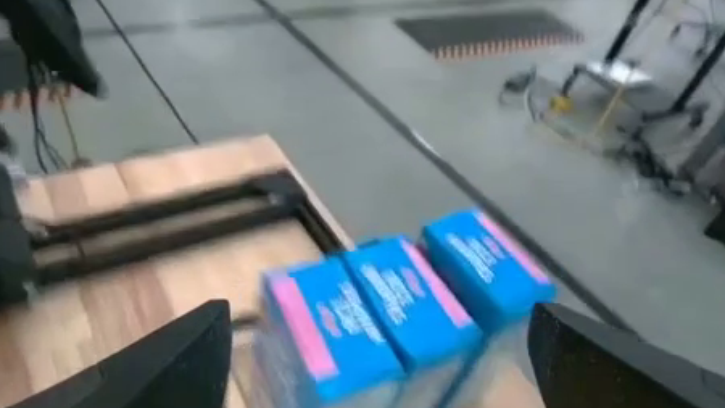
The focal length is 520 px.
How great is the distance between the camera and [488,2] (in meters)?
4.129

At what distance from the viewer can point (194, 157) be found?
710 mm

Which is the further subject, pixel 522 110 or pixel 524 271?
pixel 522 110

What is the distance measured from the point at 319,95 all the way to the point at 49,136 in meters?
1.213

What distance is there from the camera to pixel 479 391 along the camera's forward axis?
33.7 centimetres

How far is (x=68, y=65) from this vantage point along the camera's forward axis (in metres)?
0.260

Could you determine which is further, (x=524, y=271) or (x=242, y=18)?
(x=242, y=18)

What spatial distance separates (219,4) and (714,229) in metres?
2.861

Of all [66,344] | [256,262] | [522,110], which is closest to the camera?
[66,344]

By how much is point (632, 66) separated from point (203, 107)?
264.2 centimetres

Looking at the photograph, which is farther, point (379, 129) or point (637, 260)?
point (379, 129)

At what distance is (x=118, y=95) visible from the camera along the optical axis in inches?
88.38

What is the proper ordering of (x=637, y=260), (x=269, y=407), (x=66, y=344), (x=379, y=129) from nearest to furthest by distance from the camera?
1. (x=269, y=407)
2. (x=66, y=344)
3. (x=637, y=260)
4. (x=379, y=129)

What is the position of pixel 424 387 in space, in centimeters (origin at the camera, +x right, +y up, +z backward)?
(3.1, -9.3, -25.9)

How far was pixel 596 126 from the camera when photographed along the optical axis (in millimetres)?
2968

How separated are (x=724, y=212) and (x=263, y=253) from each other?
2462 millimetres

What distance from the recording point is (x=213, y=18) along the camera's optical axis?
2.967 metres

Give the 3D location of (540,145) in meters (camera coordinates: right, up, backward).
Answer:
(0.890, 0.287, -2.676)

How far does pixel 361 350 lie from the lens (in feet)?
0.747

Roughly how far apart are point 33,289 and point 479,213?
0.441 metres

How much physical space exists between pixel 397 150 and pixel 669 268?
1227 mm

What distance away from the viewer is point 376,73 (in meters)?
2.881

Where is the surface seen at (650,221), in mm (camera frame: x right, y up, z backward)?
(1285, -83, -2380)
